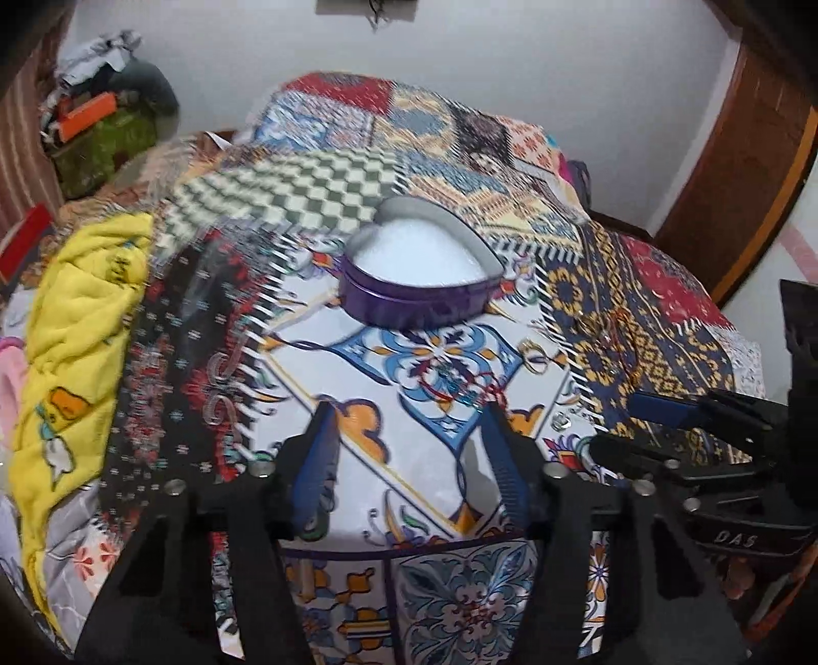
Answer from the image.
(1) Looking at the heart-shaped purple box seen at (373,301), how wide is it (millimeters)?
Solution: 94 mm
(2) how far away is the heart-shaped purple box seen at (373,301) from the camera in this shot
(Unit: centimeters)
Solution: 16.9 cm
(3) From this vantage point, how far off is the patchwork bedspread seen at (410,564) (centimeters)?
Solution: 10.2 cm
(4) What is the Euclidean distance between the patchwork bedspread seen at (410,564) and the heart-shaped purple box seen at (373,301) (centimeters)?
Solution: 13.1 cm
